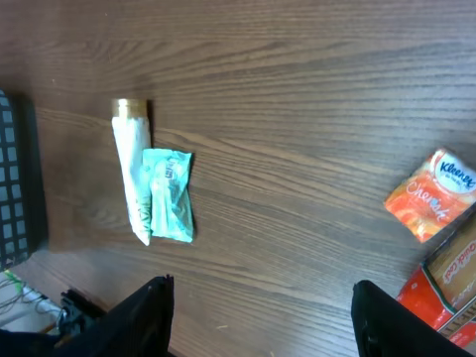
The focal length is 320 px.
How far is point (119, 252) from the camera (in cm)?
56.3
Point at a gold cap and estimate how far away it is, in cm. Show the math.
Pixel: (129, 108)
Endpoints: (112, 108), (146, 108)
Span in the image = 146 - 112 = 34 px
Actual span ≈ 4.5 cm
Depth = focal length · actual span / span in the image = 320 · 4.5 / 34 = 42.4 cm
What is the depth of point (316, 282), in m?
0.376
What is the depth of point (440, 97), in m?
0.288
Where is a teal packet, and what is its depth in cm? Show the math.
Pixel: (166, 163)
Endpoints: (166, 148), (168, 237)
Span in the image = √((168 - 166)² + (237 - 148)²) = 89 px
Actual span ≈ 12.4 cm
Depth = focal length · actual span / span in the image = 320 · 12.4 / 89 = 44.6 cm
